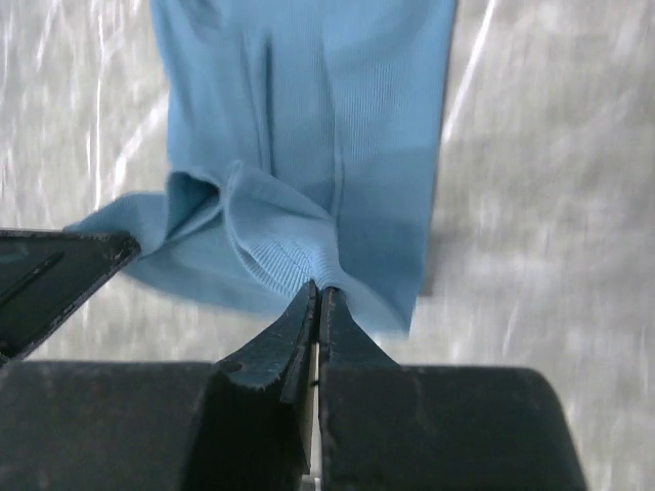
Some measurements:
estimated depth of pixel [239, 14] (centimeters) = 26.9
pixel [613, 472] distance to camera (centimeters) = 23.9
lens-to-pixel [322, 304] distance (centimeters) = 12.0
